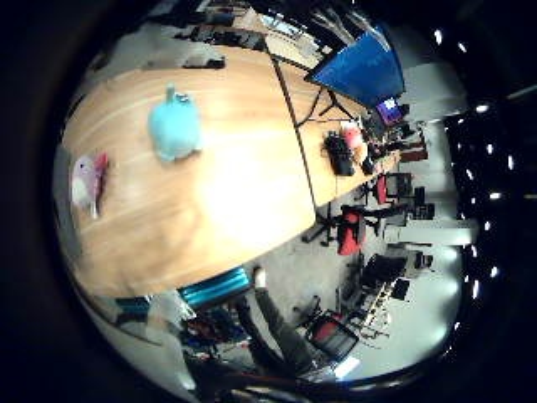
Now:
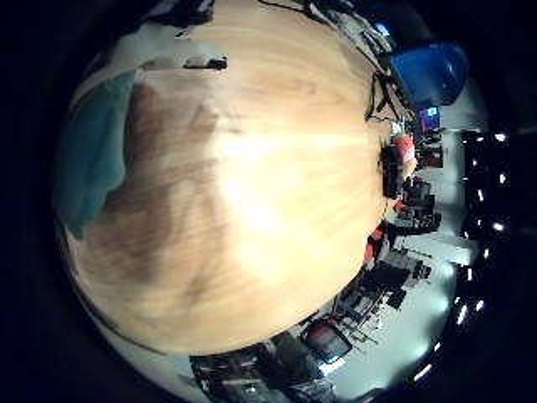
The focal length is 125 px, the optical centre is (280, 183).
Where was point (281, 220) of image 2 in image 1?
[239, 164]
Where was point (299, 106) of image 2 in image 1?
[246, 122]
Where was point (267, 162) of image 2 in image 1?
[233, 142]
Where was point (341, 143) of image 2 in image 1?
[270, 135]
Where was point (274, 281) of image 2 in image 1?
[238, 195]
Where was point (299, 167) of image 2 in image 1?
[246, 144]
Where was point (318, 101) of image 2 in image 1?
[256, 119]
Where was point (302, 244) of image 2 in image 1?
[252, 177]
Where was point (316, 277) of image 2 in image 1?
[266, 204]
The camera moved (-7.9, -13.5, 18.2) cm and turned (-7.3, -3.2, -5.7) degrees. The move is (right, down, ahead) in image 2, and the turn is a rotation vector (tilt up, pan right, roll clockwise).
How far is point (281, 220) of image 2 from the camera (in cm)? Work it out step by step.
In image 1: (239, 164)
Lens distortion: small
Without the rotation = (239, 164) rotated by (7.3, 3.2, 5.7) degrees = (248, 144)
Disparity in y = 144 - 220 = -76 px
Pixels from centre = 144 - 183 = -39 px
Depth = (focal length * move down - pixels from centre * move ahead) / disparity = (125 * (-13.5) - (-39) * 18.2) / (-76) = (-1687.5 - (-709.8)) / (-76) = -977.7 / (-76) = 12.9 cm
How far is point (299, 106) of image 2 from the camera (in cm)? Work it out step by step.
In image 1: (246, 122)
Lens distortion: too large to triangulate
Estimated depth: about 12.3 cm
